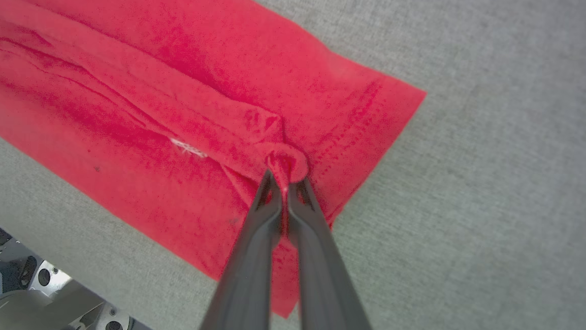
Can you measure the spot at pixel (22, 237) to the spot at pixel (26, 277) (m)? 0.378
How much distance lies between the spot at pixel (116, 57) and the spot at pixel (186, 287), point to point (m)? 0.129
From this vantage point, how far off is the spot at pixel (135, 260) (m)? 0.139
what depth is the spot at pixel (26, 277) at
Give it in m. 0.376
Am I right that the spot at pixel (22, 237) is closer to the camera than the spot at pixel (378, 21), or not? no
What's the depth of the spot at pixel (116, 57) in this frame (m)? 0.118
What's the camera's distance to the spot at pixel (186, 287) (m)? 0.137
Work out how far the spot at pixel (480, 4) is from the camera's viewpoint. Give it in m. 0.116
